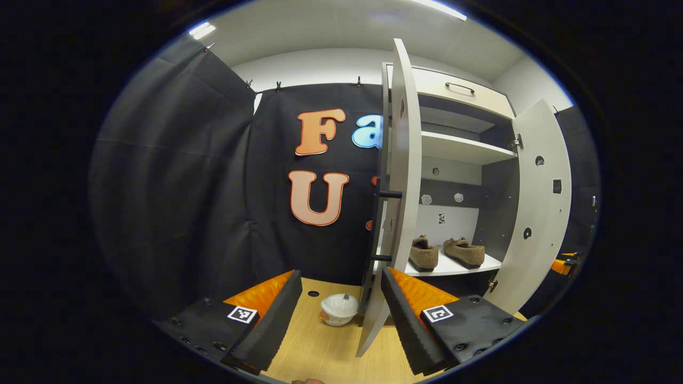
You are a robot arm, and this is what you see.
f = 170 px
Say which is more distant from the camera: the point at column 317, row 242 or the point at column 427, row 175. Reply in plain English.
The point at column 317, row 242 is further away.
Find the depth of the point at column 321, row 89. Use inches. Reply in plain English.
Around 34.7 inches.
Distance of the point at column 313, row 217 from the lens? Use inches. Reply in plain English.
Close to 34.5 inches.
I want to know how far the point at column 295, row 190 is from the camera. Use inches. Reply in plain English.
Roughly 34.6 inches.
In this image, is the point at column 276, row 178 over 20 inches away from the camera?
Yes
